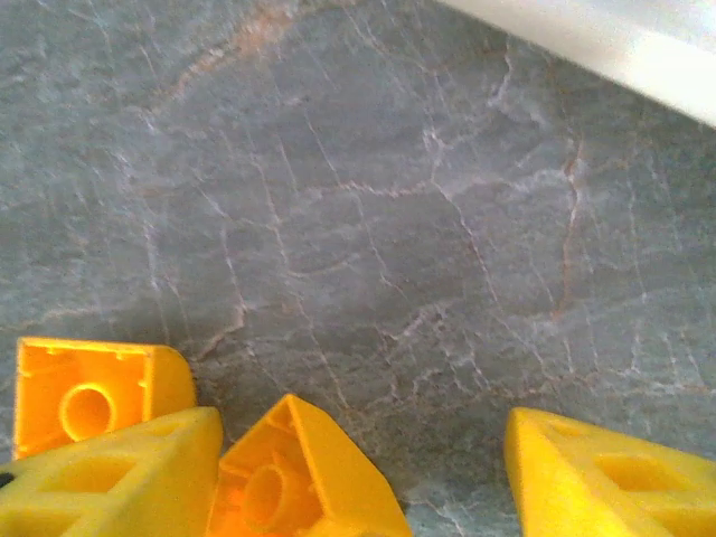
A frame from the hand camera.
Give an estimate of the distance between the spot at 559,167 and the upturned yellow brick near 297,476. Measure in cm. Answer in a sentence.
My estimate is 9.0 cm.

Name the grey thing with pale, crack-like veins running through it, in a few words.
stone-like surface

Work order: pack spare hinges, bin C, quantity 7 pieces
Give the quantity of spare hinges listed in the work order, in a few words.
7 pieces

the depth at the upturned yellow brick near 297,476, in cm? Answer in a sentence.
It's about 9.0 cm away.

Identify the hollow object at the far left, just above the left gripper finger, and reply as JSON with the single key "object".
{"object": "toy brick"}

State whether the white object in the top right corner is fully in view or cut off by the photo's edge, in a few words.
cut off by the edge

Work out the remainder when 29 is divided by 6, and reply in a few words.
5

